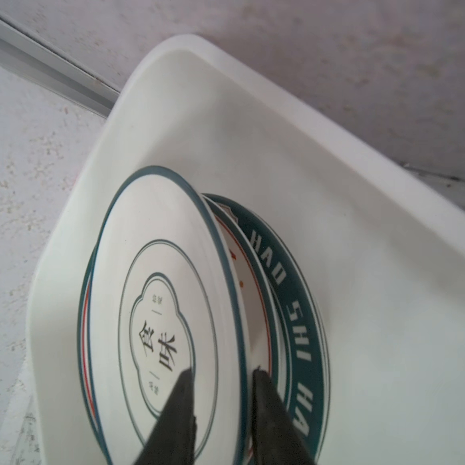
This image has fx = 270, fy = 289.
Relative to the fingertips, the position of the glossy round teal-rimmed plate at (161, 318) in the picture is higher.
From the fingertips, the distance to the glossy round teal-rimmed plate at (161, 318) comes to 0.068 meters.
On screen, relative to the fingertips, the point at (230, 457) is lower.
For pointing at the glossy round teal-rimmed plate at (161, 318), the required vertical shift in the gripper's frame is down.
